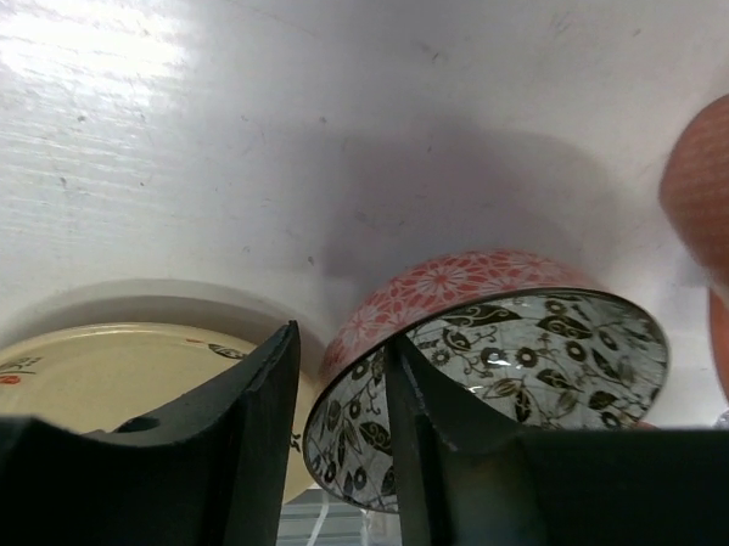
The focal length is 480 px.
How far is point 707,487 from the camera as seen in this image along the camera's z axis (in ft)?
0.100

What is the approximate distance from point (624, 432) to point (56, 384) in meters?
0.202

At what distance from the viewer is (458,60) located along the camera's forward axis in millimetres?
134

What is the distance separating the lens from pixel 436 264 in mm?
137

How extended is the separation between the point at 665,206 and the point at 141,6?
0.179m

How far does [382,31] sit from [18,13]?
88mm

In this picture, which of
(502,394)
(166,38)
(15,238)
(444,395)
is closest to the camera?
(444,395)

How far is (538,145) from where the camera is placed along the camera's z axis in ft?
0.511

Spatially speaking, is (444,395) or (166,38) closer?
(444,395)

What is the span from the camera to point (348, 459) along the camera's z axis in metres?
0.171

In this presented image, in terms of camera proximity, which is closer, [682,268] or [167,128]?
[167,128]

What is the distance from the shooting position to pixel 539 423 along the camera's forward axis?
190 mm

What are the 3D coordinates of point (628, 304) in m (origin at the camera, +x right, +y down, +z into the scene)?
(0.069, 0.008, 0.124)

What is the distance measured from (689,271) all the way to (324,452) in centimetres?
17.4

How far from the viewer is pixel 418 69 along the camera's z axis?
0.134 meters

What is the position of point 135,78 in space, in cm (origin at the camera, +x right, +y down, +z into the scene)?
(-6.0, -5.1, 12.4)

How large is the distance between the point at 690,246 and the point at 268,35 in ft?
0.493

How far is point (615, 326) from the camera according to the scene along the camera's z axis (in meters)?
0.150

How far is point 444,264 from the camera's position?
0.134m

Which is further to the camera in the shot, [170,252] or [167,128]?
[170,252]

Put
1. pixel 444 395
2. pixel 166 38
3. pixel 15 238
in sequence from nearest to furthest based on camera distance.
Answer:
pixel 444 395, pixel 166 38, pixel 15 238

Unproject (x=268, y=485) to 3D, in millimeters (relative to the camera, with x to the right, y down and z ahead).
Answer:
(-21, 47, 103)

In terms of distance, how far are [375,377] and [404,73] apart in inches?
4.47
